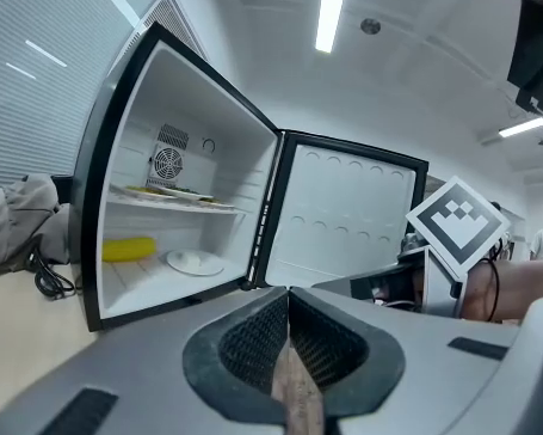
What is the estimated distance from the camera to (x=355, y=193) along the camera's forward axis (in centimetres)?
44.0

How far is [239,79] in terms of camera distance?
2.433m

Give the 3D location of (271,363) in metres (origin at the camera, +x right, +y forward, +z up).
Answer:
(-0.001, 0.094, -0.087)

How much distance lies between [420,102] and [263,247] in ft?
12.187

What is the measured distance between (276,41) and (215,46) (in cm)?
119.0

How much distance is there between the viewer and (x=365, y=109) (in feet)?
7.990

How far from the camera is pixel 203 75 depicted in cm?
24.4

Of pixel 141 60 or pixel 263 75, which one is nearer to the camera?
pixel 141 60

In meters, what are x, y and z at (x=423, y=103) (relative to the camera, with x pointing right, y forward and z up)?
(2.644, 2.146, 1.938)

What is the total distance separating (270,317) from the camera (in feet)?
0.299

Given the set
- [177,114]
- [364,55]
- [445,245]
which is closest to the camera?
[445,245]

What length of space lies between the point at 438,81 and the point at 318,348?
400.0 centimetres

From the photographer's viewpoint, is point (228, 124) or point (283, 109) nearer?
point (228, 124)

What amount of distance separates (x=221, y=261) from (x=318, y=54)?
3.483m

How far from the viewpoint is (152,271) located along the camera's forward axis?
1.218ft

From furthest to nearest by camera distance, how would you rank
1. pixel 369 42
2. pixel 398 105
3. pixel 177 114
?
pixel 398 105
pixel 369 42
pixel 177 114

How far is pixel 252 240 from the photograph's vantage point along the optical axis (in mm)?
513

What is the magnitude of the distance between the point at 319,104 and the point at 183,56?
3058 millimetres

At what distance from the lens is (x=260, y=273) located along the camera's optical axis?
19.78 inches

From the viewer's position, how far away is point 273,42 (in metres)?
2.160

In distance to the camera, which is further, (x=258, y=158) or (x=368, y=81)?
(x=368, y=81)

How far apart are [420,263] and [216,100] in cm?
42.0

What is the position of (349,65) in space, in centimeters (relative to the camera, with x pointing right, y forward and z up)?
(130.2, 226.5, 257.8)
